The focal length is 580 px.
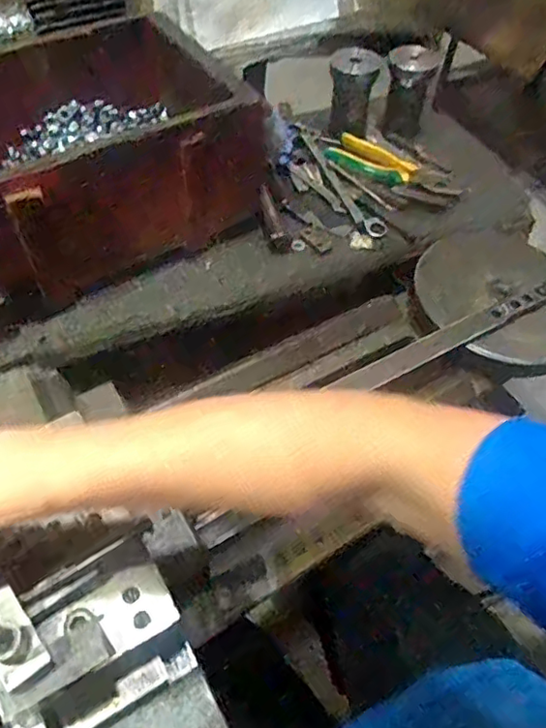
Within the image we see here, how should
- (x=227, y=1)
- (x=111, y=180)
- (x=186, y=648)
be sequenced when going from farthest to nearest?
(x=227, y=1) > (x=111, y=180) > (x=186, y=648)

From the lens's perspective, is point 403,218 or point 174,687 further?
point 403,218

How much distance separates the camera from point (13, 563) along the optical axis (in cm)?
40.9

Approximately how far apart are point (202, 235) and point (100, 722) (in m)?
0.493

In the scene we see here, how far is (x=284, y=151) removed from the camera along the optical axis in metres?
0.779

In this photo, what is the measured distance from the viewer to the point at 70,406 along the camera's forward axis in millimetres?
525

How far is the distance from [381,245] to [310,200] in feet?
0.401

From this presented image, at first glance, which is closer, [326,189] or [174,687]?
[174,687]

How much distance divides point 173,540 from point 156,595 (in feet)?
0.244

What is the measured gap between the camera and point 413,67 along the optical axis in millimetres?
812

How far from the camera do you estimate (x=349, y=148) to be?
2.673ft

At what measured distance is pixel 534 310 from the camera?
62.3 cm

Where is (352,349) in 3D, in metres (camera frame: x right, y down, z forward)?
(0.084, -0.015, 0.617)

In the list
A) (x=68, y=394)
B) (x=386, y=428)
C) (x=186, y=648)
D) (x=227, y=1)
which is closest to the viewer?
(x=386, y=428)

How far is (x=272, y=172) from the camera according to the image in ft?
2.472

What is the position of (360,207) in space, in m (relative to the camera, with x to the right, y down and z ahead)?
(0.113, -0.201, 0.752)

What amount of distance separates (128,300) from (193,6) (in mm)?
397

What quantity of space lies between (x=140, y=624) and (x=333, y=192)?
0.582 m

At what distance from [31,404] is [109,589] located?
202mm

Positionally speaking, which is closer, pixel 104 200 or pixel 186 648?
pixel 186 648

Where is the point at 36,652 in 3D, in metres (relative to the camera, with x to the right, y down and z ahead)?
(-0.133, 0.162, 0.328)

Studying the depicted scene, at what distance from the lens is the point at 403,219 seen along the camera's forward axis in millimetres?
738

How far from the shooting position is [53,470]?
29.8 cm
